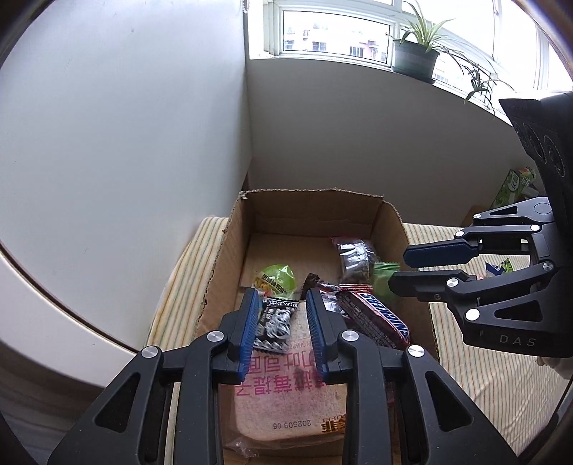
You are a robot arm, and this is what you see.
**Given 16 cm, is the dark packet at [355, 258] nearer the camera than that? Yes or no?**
no

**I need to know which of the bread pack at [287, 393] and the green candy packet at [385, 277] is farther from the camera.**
green candy packet

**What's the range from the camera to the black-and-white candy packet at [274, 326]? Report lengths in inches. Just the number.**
5.6

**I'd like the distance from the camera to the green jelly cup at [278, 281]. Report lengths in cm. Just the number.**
19.9

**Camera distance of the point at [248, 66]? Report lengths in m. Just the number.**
0.449

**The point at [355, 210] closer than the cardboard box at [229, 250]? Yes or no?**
no

